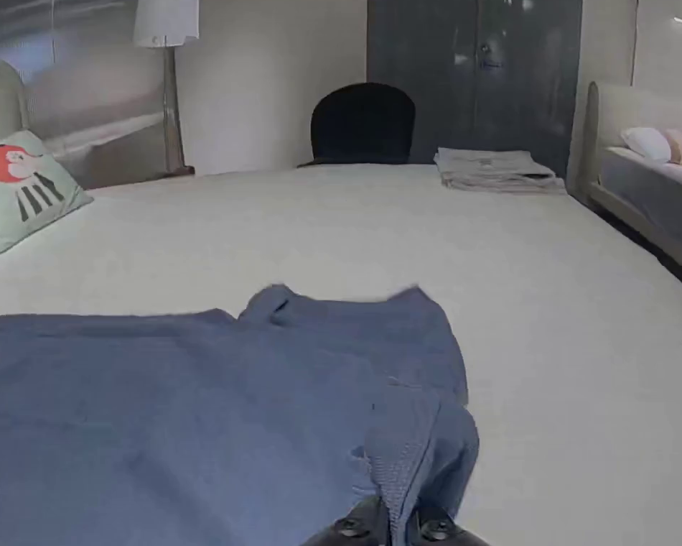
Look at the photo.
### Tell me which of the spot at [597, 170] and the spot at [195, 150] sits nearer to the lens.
Between the spot at [195, 150] and the spot at [597, 170], the nearer to the camera turns out to be the spot at [597, 170].

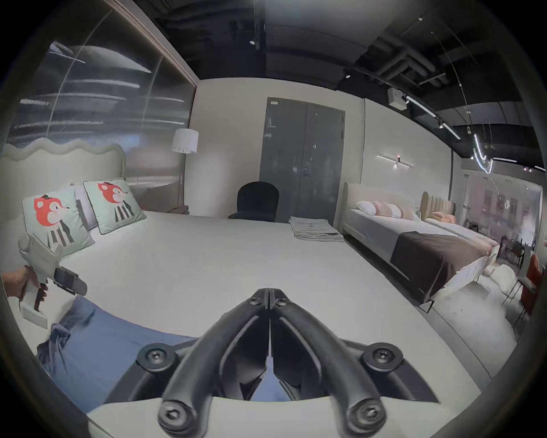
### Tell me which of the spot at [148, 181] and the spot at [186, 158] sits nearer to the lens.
Between the spot at [186, 158] and the spot at [148, 181], the nearer to the camera turns out to be the spot at [148, 181].

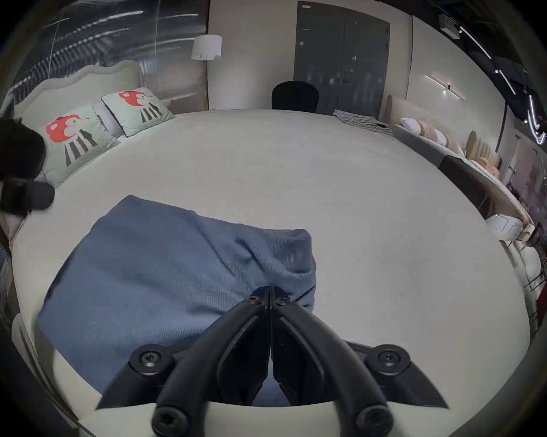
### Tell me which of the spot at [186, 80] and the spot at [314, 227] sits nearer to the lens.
Between the spot at [314, 227] and the spot at [186, 80], the nearer to the camera turns out to be the spot at [314, 227].

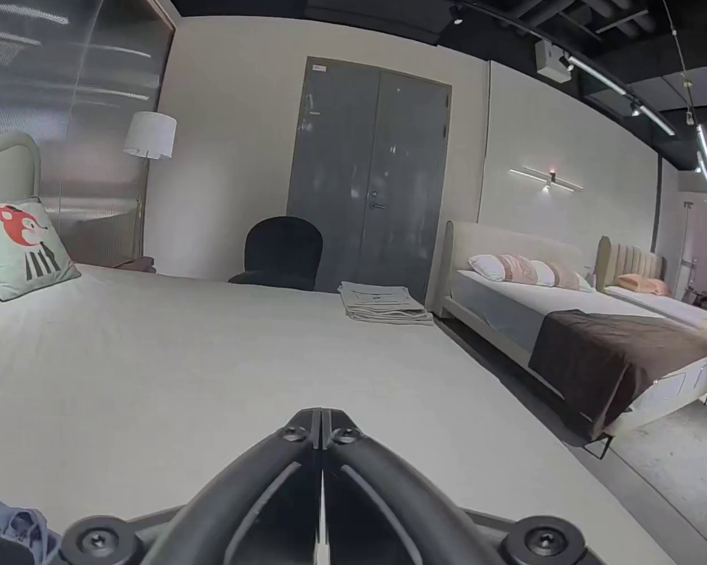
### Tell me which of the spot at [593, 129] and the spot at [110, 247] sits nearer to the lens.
Between the spot at [110, 247] and the spot at [593, 129], the nearer to the camera turns out to be the spot at [110, 247].

